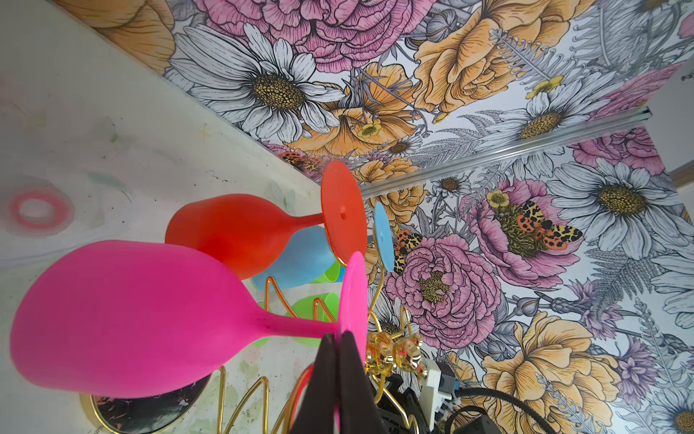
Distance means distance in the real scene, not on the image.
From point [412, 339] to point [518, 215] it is 768mm.
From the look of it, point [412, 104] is 571mm from the camera.
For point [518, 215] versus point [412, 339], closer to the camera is point [412, 339].
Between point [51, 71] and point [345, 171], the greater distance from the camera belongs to point [51, 71].
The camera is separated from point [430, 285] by 833mm.
